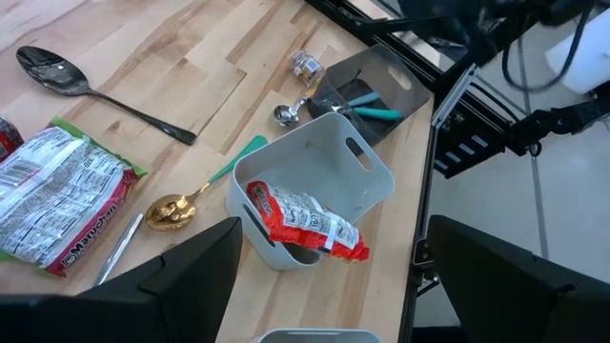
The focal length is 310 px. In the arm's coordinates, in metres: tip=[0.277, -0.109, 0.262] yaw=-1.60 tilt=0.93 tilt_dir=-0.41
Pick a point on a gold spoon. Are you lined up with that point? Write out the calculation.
Gold spoon: at (170, 212)
Where the gripper would land if lowered vertically: (203, 301)
Offset right in the picture ≈ -0.051 m
Offset up in the picture ≈ 0.084 m
Picture right, in the arm's axes = (cos(yaw), sin(yaw)) = (cos(-1.60), sin(-1.60)) = (-0.029, -1.000)
Picture up, in the arm's axes = (-sin(yaw), cos(yaw)) = (1.000, -0.029)
Move = offset right * picture right + offset up * picture up = -0.051 * (-0.029, -1.000) + 0.084 * (1.000, -0.029) = (0.085, 0.049) m
New position = tip + move = (0.277, -0.109) + (0.085, 0.049) = (0.362, -0.060) m
Distance to move = sqrt(0.085^2 + 0.049^2) = 0.098 m
Lined up (within 0.02 m)? 0.098 >= 0.02, so no
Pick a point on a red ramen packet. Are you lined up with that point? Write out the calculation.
Red ramen packet: at (301, 224)
Where the gripper would land if lowered vertically: (203, 301)
Offset right in the picture ≈ 0.065 m
Offset up in the picture ≈ 0.063 m
Picture right, in the arm's axes = (cos(yaw), sin(yaw)) = (cos(-1.60), sin(-1.60)) = (-0.029, -1.000)
Picture up, in the arm's axes = (-sin(yaw), cos(yaw)) = (1.000, -0.029)
Move = offset right * picture right + offset up * picture up = 0.065 * (-0.029, -1.000) + 0.063 * (1.000, -0.029) = (0.061, -0.067) m
New position = tip + move = (0.277, -0.109) + (0.061, -0.067) = (0.338, -0.176) m
Distance to move = sqrt(0.061^2 + (-0.067)^2) = 0.091 m
Lined up (within 0.02 m)? 0.091 >= 0.02, so no
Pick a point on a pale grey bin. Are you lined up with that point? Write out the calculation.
Pale grey bin: at (308, 163)
Where the gripper would land if lowered vertically: (203, 301)
Offset right in the picture ≈ 0.122 m
Offset up in the picture ≈ 0.198 m
Picture right, in the arm's axes = (cos(yaw), sin(yaw)) = (cos(-1.60), sin(-1.60)) = (-0.029, -1.000)
Picture up, in the arm's axes = (-sin(yaw), cos(yaw)) = (1.000, -0.029)
Move = offset right * picture right + offset up * picture up = 0.122 * (-0.029, -1.000) + 0.198 * (1.000, -0.029) = (0.194, -0.128) m
New position = tip + move = (0.277, -0.109) + (0.194, -0.128) = (0.471, -0.237) m
Distance to move = sqrt(0.194^2 + (-0.128)^2) = 0.232 m
Lined up (within 0.02 m)? 0.232 >= 0.02, so no
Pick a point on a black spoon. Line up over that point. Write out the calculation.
Black spoon: at (45, 66)
Where the gripper would land if lowered vertically: (203, 301)
Offset right in the picture ≈ -0.210 m
Offset up in the picture ≈ 0.230 m
Picture right, in the arm's axes = (cos(yaw), sin(yaw)) = (cos(-1.60), sin(-1.60)) = (-0.029, -1.000)
Picture up, in the arm's axes = (-sin(yaw), cos(yaw)) = (1.000, -0.029)
Move = offset right * picture right + offset up * picture up = -0.210 * (-0.029, -1.000) + 0.230 * (1.000, -0.029) = (0.236, 0.203) m
New position = tip + move = (0.277, -0.109) + (0.236, 0.203) = (0.513, 0.094) m
Distance to move = sqrt(0.236^2 + 0.203^2) = 0.311 m
Lined up before moving (within 0.02 m)? 0.311 >= 0.02, so no
